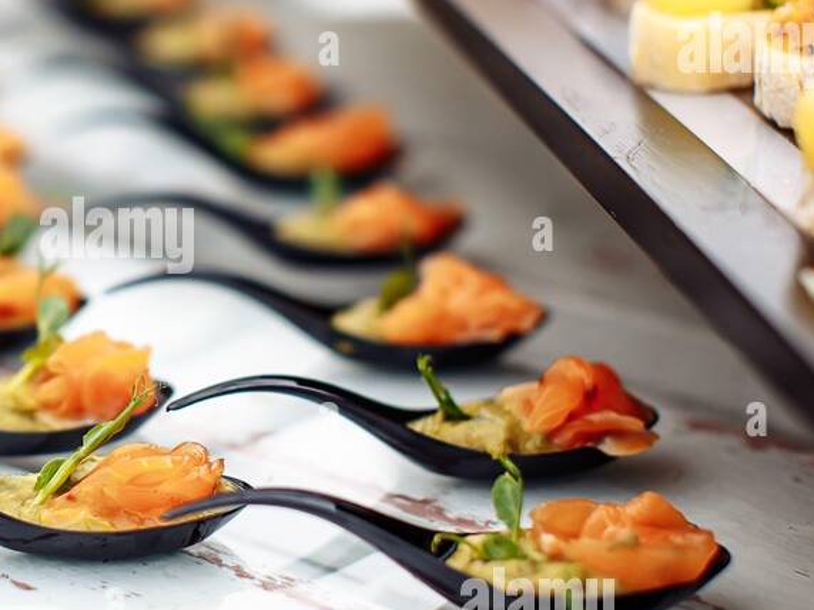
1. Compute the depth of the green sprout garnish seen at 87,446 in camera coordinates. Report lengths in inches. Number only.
23.9
